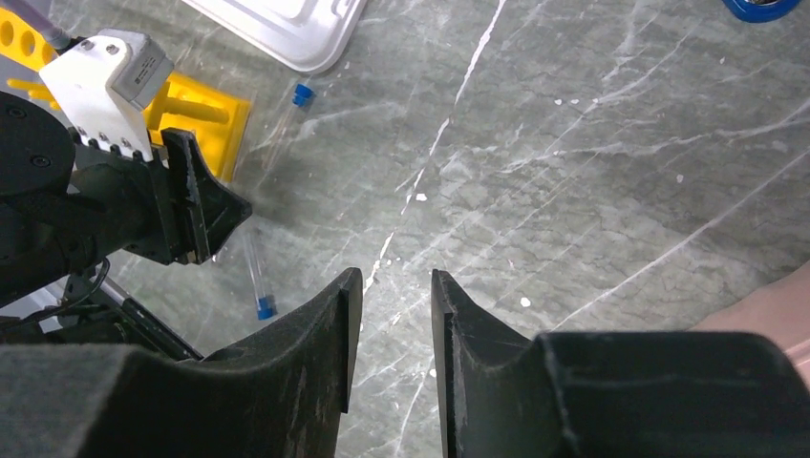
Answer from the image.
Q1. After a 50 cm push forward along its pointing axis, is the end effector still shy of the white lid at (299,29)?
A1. No.

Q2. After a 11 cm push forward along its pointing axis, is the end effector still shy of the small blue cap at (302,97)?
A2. Yes.

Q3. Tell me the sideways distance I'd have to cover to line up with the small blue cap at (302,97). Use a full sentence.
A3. The left/right displacement of the small blue cap at (302,97) relative to the tool tip is 9.0 cm left.

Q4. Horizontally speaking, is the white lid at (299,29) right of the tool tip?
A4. No.

